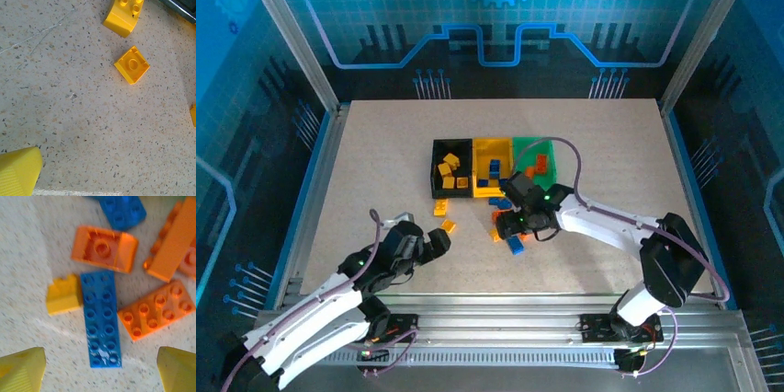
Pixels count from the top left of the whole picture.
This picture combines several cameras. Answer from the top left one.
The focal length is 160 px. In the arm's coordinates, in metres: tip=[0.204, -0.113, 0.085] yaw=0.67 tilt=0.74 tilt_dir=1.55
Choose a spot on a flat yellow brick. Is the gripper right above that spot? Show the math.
Flat yellow brick: at (131, 64)
Going straight down, the gripper lands at: (81, 136)
Error right in the picture ~ 0.050 m
Error up in the picture ~ 0.078 m
Picture right, in the arm's axes = (cos(yaw), sin(yaw)) = (cos(0.67), sin(0.67)) = (0.784, 0.621)
Picture up, in the arm's axes = (-sin(yaw), cos(yaw)) = (-0.621, 0.784)
Move = error right * picture right + error up * picture up = 0.050 * (0.784, 0.621) + 0.078 * (-0.621, 0.784) = (-0.009, 0.092) m
New position = tip + move = (0.204, -0.113) + (-0.009, 0.092) = (0.195, -0.021) m
Length of the move = sqrt((-0.009)**2 + 0.092**2) = 0.092 m
Lined up (within 0.02 m)? 0.092 >= 0.02, so no
